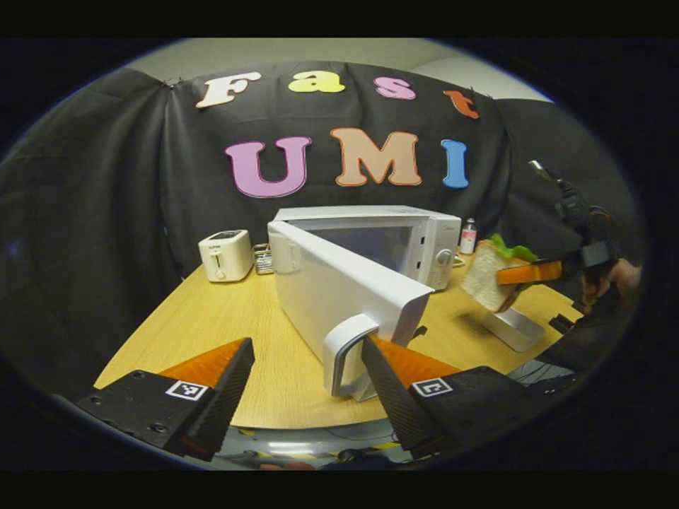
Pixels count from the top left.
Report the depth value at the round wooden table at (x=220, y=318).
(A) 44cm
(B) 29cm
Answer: (A)
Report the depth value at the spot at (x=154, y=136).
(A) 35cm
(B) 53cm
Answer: (B)
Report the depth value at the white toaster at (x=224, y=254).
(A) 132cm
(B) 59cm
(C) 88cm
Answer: (B)
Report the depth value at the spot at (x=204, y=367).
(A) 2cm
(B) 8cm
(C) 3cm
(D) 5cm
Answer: (B)
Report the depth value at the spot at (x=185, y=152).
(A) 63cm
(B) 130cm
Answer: (A)
